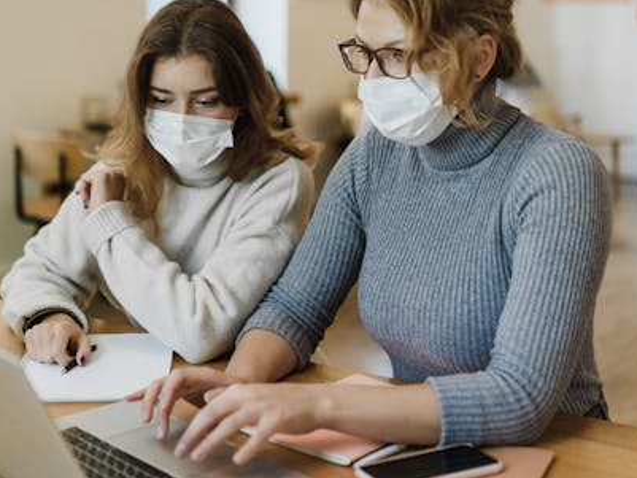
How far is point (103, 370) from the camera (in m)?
1.545
